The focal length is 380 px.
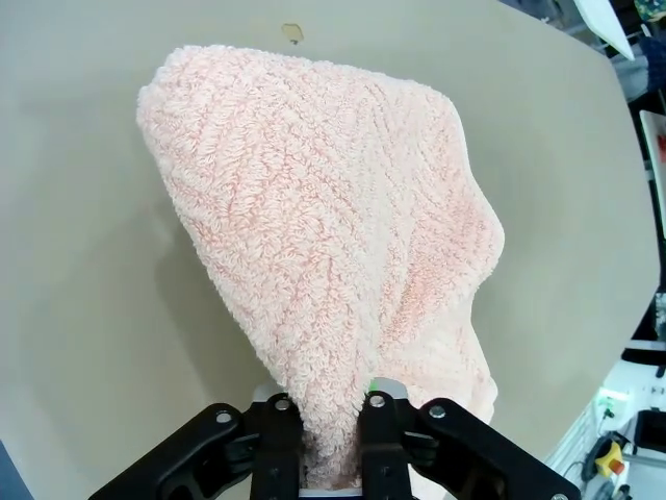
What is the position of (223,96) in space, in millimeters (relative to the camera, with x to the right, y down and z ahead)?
(-33, -48, 104)

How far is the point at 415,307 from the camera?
0.489 feet

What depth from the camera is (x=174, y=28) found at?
0.658 ft

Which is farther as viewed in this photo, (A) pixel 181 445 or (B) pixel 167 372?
(B) pixel 167 372

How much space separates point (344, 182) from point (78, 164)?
0.514 ft

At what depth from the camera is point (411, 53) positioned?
30.1cm

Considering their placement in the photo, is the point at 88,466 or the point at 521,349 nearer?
the point at 88,466

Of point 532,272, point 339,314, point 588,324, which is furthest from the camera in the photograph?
point 588,324

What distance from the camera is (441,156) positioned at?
0.16 meters

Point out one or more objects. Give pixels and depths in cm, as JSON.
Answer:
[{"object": "towel", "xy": [322, 228], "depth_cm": 11.4}]

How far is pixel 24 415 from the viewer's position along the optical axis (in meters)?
0.15

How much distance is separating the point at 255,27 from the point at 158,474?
26.4 centimetres

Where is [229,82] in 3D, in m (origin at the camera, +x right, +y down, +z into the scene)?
(-0.031, -0.053, 0.105)

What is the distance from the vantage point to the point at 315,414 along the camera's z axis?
10.3cm

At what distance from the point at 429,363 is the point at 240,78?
13.5 cm

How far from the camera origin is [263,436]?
0.09 m

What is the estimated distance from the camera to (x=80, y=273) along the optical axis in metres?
0.17

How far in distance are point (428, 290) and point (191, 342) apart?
0.438 ft
